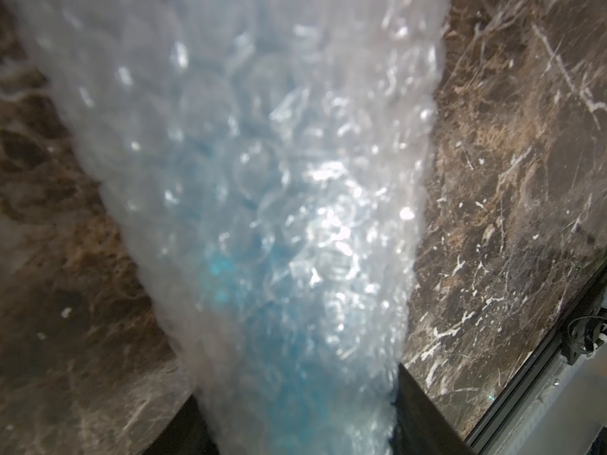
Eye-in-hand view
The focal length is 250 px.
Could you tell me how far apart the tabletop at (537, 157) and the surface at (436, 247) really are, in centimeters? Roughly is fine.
12
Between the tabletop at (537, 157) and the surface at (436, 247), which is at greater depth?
tabletop at (537, 157)
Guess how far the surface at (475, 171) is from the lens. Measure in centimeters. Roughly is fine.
16
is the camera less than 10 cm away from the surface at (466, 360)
No
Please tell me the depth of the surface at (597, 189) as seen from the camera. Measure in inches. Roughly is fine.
10
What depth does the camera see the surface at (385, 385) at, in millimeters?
65
